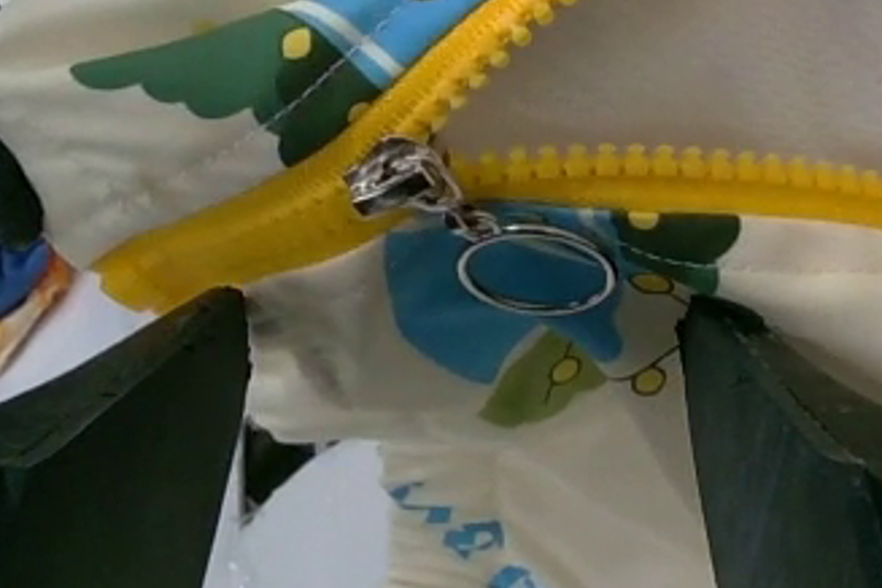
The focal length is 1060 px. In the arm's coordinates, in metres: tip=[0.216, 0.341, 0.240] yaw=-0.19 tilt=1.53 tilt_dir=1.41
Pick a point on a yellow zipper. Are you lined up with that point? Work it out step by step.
Yellow zipper: at (751, 176)
Going straight down, the gripper lands at: (526, 353)
Offset right in the picture ≈ 0.045 m
Offset up in the picture ≈ 0.005 m
Picture right, in the arm's axes = (cos(yaw), sin(yaw)) = (cos(-0.19), sin(-0.19)) = (0.982, -0.189)
Picture up, in the arm's axes = (-sin(yaw), cos(yaw)) = (0.189, 0.982)
Move = offset right × picture right + offset up × picture up = 0.045 × (0.982, -0.189) + 0.005 × (0.189, 0.982) = (0.045, -0.004) m
Goal = tip + move = (0.216, 0.341) + (0.045, -0.004) = (0.261, 0.337) m
Distance to move = √(0.045² + (-0.004)²) = 0.045 m
Lined up (within 0.02 m)? 0.045 ≥ 0.02, so no
